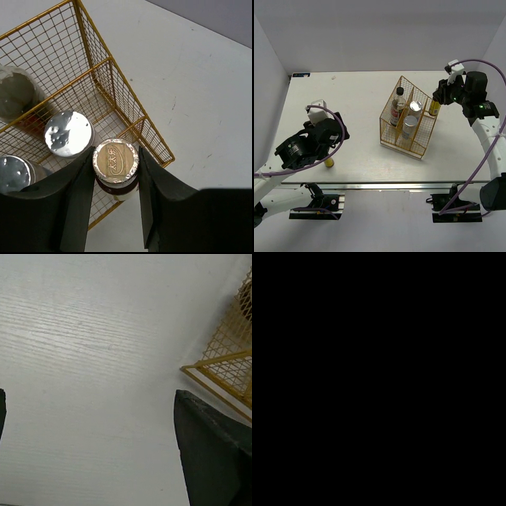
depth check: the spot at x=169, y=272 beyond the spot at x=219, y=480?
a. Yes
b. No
a
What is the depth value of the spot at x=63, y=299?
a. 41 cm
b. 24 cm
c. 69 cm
a
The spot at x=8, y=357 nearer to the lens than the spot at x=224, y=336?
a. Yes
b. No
a
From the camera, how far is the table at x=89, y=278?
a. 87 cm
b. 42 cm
b
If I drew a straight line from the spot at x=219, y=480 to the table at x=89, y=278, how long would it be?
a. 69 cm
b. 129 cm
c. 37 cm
c
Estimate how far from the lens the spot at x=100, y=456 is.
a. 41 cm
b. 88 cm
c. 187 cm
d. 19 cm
a
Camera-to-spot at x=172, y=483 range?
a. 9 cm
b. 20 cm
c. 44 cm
c
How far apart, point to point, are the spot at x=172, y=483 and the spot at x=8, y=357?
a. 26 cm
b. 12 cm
a
